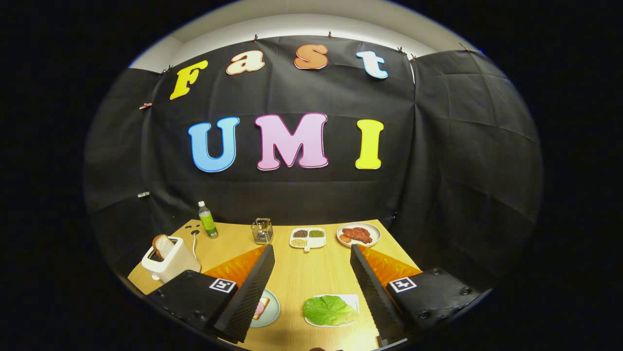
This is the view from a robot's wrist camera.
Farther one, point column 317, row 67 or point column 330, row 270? Point column 317, row 67
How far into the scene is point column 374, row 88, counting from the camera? About 70.5 centimetres
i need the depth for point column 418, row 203 About 79.7 centimetres
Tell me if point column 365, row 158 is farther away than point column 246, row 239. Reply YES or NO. YES
